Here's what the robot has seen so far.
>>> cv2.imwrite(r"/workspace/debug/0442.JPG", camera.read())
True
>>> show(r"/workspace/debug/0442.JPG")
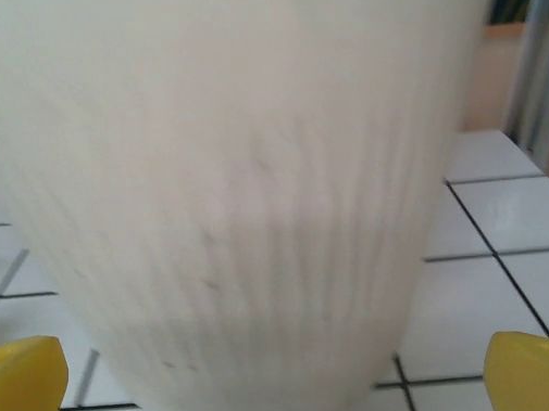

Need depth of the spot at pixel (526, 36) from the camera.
about 0.451 meters

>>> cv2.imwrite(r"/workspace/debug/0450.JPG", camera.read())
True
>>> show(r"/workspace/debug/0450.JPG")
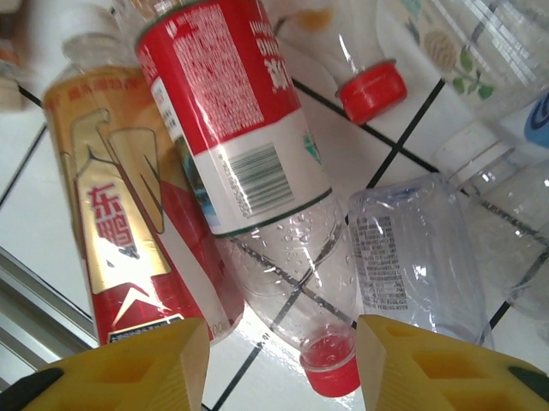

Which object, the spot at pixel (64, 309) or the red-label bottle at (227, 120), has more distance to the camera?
the spot at pixel (64, 309)

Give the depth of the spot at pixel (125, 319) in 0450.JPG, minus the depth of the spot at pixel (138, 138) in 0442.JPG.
0.035 meters

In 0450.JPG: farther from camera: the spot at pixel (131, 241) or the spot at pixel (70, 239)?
the spot at pixel (70, 239)

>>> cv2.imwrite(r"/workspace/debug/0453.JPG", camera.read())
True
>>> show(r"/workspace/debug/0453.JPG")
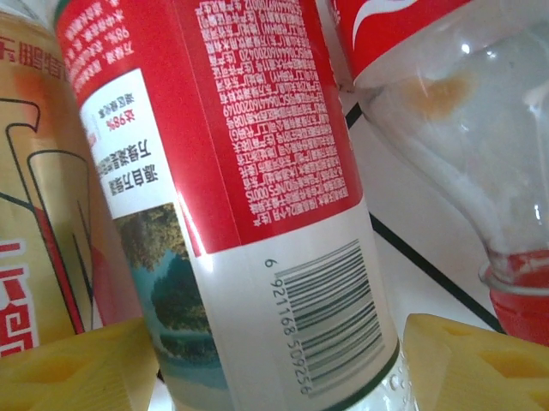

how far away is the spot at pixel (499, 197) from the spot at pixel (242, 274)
about 0.101 meters

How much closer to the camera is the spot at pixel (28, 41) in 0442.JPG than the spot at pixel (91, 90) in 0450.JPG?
0.060 meters

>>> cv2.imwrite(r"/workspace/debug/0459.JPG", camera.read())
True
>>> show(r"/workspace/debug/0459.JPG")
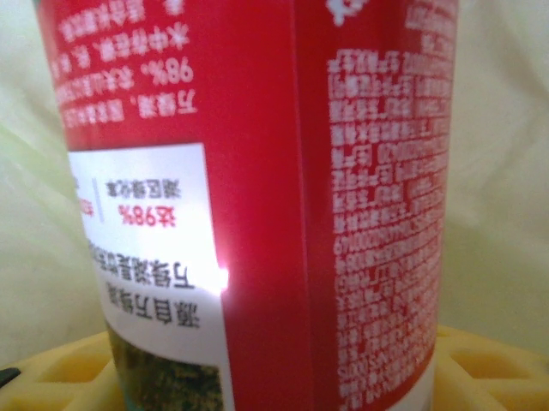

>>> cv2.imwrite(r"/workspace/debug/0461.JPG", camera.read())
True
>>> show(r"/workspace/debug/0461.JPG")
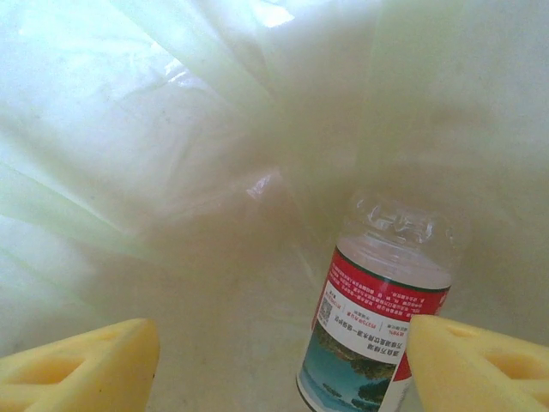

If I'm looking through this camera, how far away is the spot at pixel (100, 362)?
about 0.067 meters

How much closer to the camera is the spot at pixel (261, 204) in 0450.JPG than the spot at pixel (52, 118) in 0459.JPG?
0.190 meters

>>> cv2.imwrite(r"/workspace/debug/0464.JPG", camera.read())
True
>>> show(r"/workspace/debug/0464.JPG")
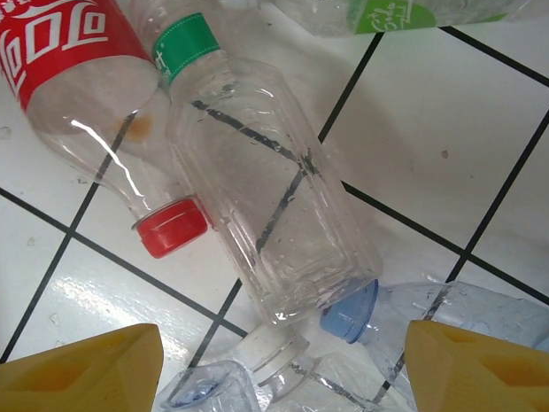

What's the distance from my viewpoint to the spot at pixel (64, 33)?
about 0.137 meters

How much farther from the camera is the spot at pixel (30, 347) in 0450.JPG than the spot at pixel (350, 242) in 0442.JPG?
0.074 meters

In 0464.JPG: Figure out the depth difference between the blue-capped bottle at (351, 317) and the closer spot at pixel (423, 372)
about 0.066 meters

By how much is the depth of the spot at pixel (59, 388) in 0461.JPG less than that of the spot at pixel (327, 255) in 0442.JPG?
0.093 meters

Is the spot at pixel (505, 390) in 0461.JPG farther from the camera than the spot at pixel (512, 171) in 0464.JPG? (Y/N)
N

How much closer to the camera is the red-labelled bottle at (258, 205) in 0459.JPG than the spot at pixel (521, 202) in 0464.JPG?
0.138 meters

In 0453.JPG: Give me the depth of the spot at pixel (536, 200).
about 0.116 meters

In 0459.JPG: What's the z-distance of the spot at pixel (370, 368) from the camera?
about 0.054 meters

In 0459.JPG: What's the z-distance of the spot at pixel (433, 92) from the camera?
about 0.054 meters

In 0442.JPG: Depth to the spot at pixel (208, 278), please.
about 0.147 meters

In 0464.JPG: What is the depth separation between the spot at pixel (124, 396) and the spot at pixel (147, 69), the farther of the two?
about 0.083 meters

